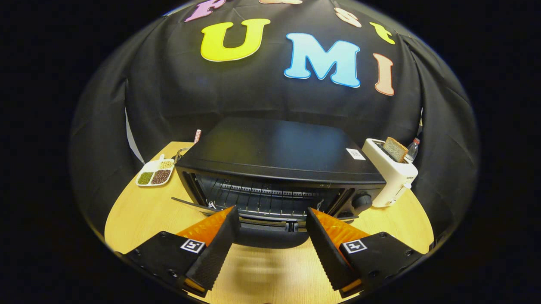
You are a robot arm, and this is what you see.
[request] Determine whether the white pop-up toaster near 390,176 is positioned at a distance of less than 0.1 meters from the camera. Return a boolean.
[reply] false
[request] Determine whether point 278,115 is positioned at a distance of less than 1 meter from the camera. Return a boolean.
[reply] true
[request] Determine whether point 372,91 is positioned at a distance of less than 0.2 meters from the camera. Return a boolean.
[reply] false
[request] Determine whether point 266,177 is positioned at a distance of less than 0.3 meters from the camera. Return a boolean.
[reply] true
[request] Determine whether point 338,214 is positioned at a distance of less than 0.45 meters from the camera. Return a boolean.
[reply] true
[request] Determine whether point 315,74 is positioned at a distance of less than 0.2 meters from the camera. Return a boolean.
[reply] false
